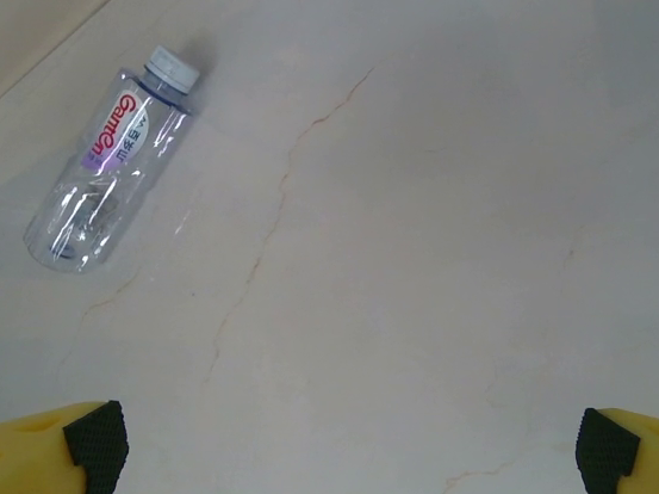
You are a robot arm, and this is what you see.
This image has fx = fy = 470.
How far is the bottle displaced sideways from the gripper fingers? No need to be exact.

Left by 17 cm

How far does the hand have to reach forward to get level with the bottle? No need to be exact.

25 cm

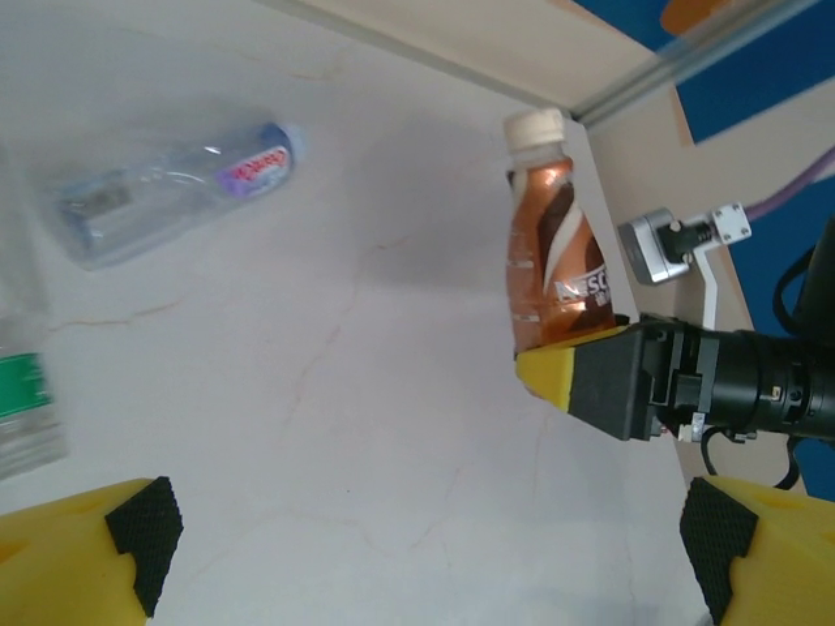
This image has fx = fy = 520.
How far is the bluish label at (253, 174) displaced sideways from the gripper fingers? No need to be exact.

Left by 11 cm

How far does the hand have to reach forward to get level with the bluish label at (253, 174)? No need to be exact.

28 cm

